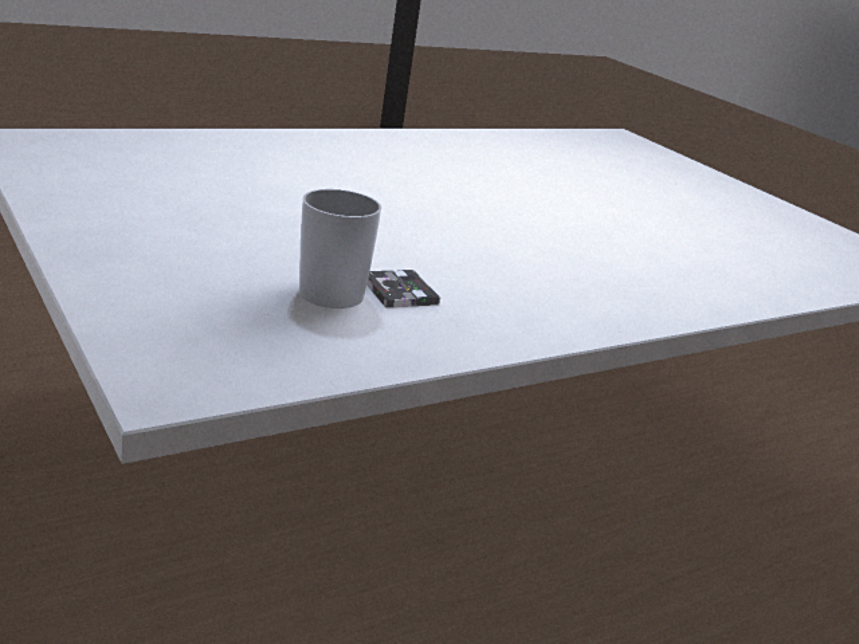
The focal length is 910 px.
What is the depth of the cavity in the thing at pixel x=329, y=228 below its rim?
10.0 cm
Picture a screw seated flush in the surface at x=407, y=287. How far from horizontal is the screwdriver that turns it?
89 deg
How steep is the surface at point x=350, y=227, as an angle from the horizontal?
88 deg
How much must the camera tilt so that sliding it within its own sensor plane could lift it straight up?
26 deg
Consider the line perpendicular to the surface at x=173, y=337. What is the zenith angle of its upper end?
0 deg
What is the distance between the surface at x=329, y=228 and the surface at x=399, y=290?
12.3 cm
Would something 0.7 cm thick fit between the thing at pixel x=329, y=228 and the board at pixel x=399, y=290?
Yes
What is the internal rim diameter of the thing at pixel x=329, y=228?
7.5 cm
